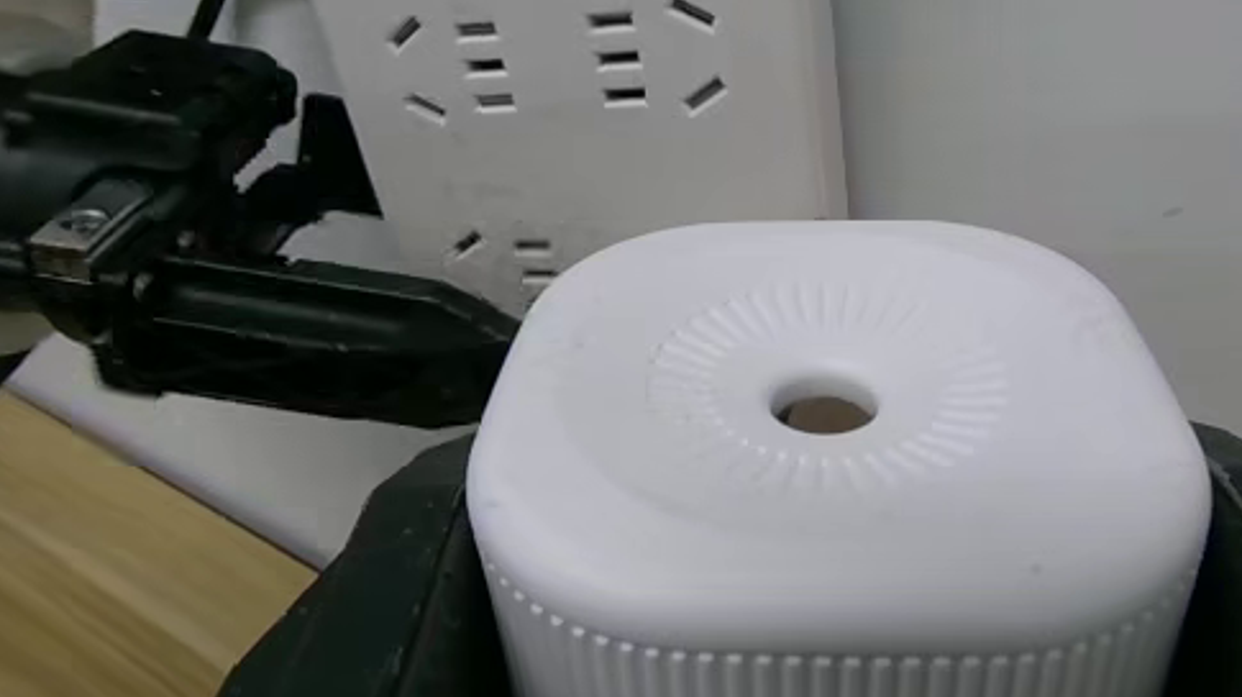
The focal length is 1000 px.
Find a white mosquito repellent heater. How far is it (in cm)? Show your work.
Location: (843, 498)
Edge pixels: (492, 590), (1189, 590)
Size in the image = 1189 - 492 = 697 px
Actual size ≈ 4.9 cm
Distance from the camera = focal length · actual size / size in the image = 1000 · 4.9 / 697 = 7.0 cm
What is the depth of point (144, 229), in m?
0.16
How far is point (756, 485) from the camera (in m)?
0.07
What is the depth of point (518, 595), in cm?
6.9
